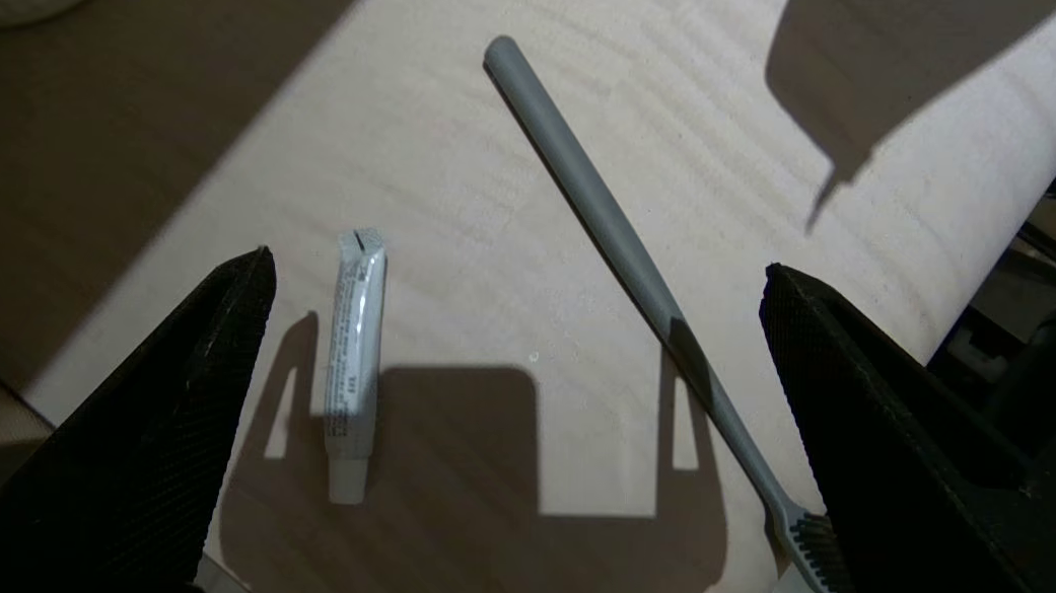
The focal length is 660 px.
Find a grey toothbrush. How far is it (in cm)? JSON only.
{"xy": [805, 534], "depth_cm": 17.3}
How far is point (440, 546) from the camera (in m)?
0.185
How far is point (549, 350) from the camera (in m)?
0.191
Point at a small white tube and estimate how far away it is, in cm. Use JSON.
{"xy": [359, 286], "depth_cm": 18.7}
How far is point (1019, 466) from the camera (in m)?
0.073
